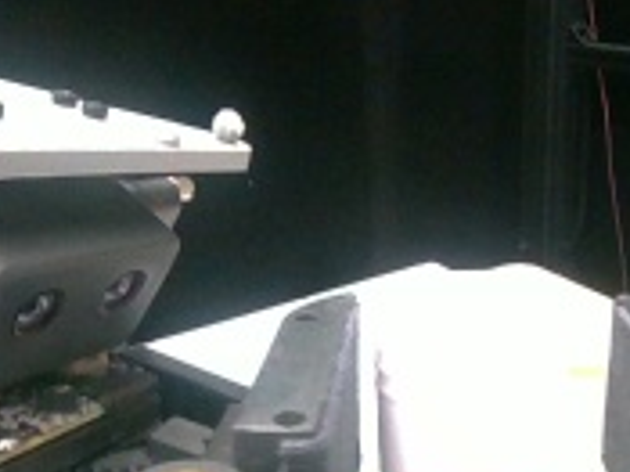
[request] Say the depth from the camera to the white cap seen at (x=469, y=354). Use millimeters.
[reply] about 90 millimeters
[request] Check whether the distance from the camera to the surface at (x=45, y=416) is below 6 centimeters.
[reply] no
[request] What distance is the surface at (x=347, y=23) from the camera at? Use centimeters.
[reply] about 128.2 centimeters
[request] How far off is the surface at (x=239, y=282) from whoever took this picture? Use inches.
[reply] about 49.3 inches
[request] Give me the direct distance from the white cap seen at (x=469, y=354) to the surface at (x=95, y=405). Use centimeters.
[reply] about 8.2 centimeters
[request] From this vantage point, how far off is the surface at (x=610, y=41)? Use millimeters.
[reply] about 1416 millimeters
